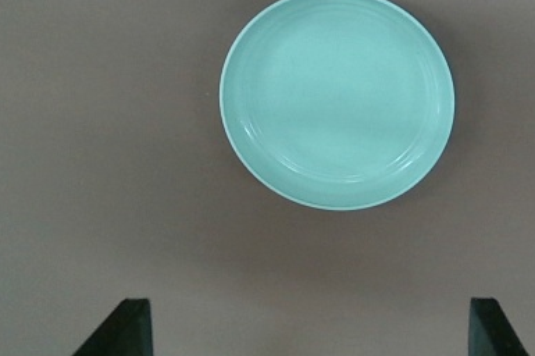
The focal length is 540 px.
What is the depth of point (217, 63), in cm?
47.0
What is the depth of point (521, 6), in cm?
43.7
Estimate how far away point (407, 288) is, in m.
0.534
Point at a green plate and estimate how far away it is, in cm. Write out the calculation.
Position in the image: (336, 92)
Edges: (220, 99), (453, 99)
Size in pixels = 453 − 220 = 233 px
Real size ≈ 19.5 cm
Depth = focal length × real size / size in pixels = 540 × 19.5 / 233 = 45.2 cm
